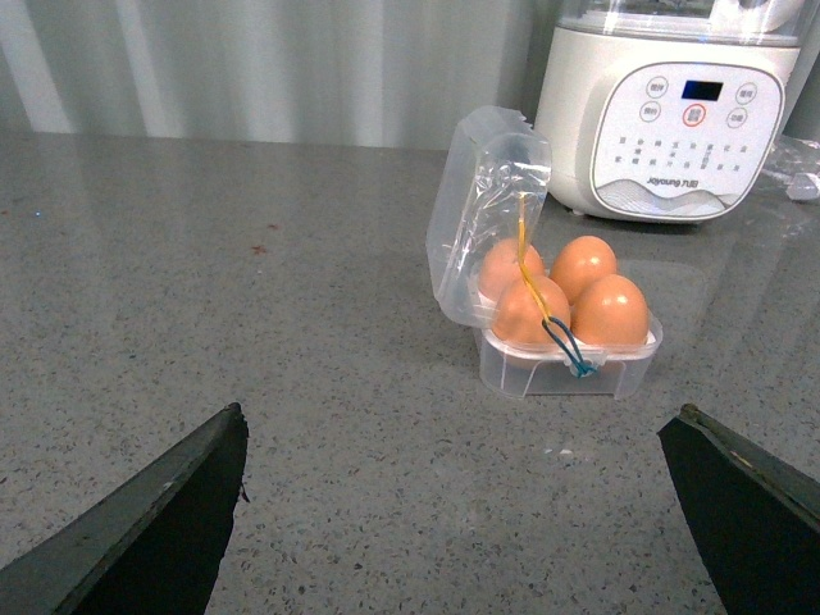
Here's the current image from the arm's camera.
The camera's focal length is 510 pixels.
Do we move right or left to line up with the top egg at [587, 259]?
right
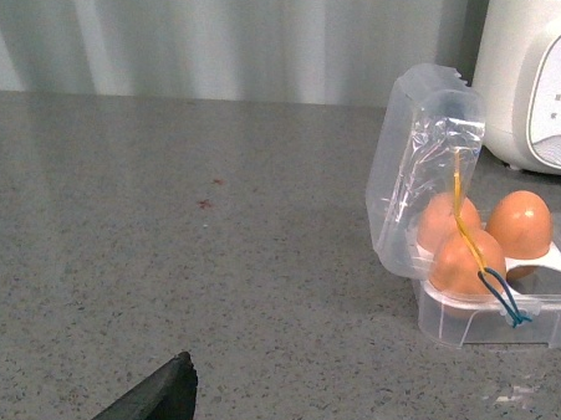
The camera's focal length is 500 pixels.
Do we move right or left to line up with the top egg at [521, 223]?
right
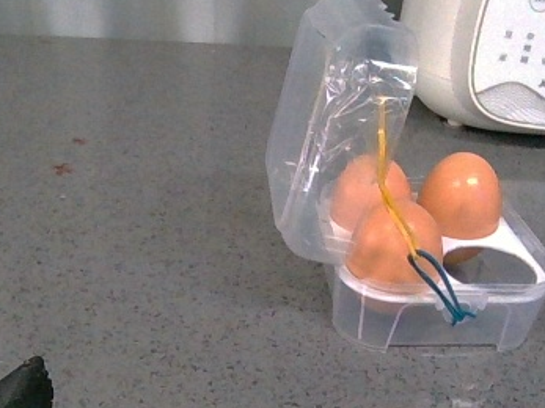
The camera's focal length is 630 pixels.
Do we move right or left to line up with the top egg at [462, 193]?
right
